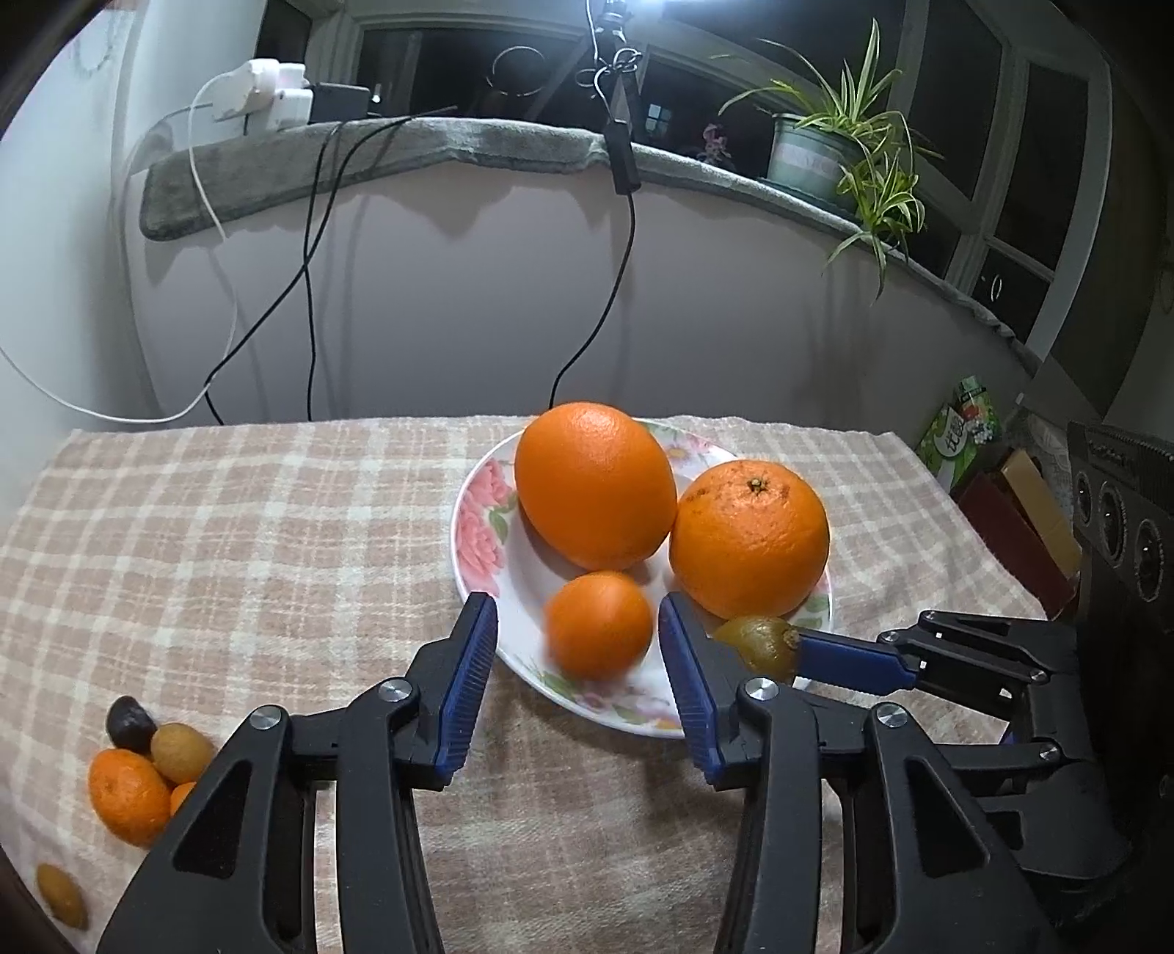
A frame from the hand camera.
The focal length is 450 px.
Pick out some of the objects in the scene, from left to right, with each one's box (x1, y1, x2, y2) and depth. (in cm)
floral white plate: [450, 422, 833, 738]; 18.6 cm
orange fruit: [514, 402, 677, 570]; 17.6 cm
orange fruit: [545, 571, 653, 680]; 13.5 cm
orange fruit: [669, 460, 830, 619]; 16.7 cm

